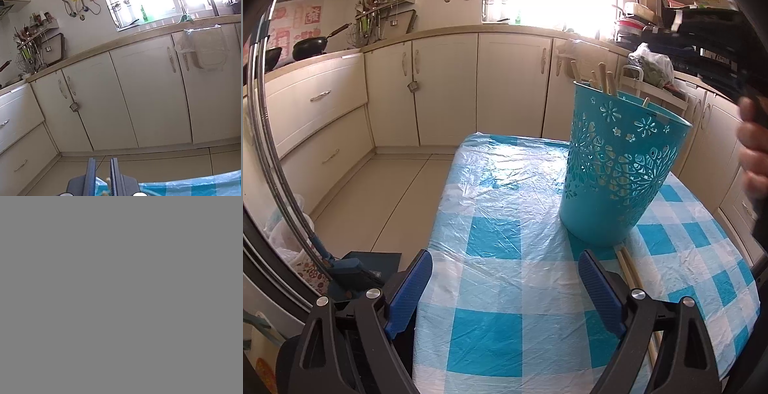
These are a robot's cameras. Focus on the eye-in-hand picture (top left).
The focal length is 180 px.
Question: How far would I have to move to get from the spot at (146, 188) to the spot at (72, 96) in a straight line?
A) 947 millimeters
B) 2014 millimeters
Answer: A) 947 millimeters

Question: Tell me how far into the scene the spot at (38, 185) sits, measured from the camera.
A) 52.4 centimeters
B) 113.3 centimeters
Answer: B) 113.3 centimeters

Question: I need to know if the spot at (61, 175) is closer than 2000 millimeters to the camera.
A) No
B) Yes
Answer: B) Yes

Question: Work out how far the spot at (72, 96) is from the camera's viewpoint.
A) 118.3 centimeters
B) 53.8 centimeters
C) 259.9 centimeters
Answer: A) 118.3 centimeters

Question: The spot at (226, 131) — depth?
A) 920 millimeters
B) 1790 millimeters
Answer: A) 920 millimeters

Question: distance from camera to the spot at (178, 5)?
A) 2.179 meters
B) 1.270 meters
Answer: B) 1.270 meters

